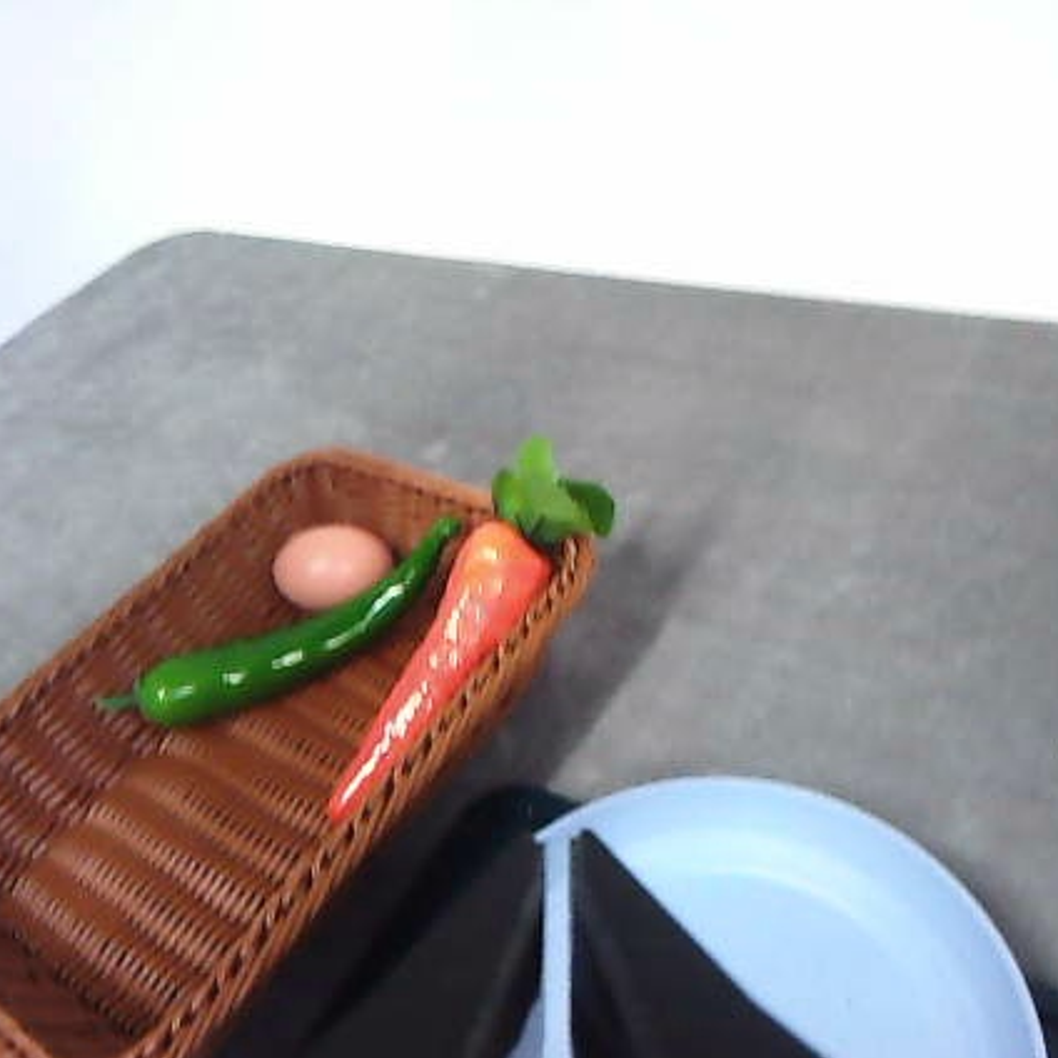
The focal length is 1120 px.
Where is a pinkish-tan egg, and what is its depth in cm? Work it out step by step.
Position in the image: (328, 562)
Edge pixels: (278, 588), (378, 537)
Span in pixels = √((378 − 278)² + (588 − 537)²) = 112 px
True span ≈ 5.3 cm
Depth = focal length × true span / span in pixels = 1120 × 5.3 / 112 = 53.0 cm
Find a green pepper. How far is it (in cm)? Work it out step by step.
Position in the image: (208, 684)
Edge pixels: (146, 717), (435, 568)
Span in pixels = √((435 − 146)² + (717 − 568)²) = 325 px
True span ≈ 14.0 cm
Depth = focal length × true span / span in pixels = 1120 × 14.0 / 325 = 48.2 cm
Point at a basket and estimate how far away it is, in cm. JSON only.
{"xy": [86, 879], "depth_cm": 46.5}
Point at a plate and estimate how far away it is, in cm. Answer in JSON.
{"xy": [839, 924], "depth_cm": 39.6}
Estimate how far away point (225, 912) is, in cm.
43.9
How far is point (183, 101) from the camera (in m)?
0.865
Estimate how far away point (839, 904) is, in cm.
39.9
